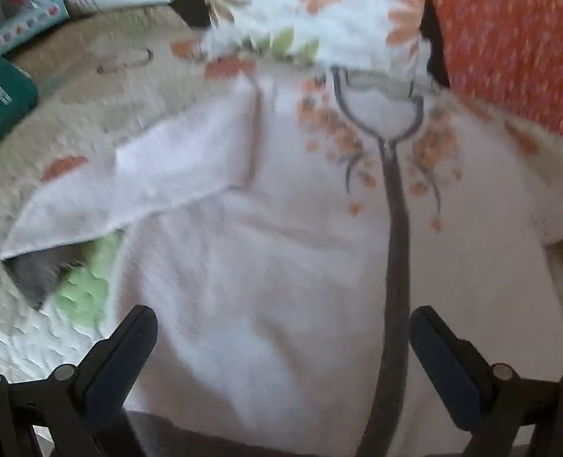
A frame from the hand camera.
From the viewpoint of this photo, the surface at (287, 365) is 18.6 centimeters away.
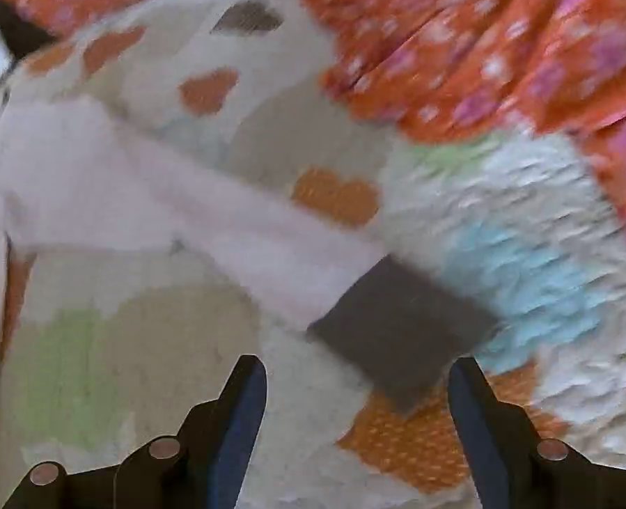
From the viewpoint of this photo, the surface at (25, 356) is 18.1 centimeters away.
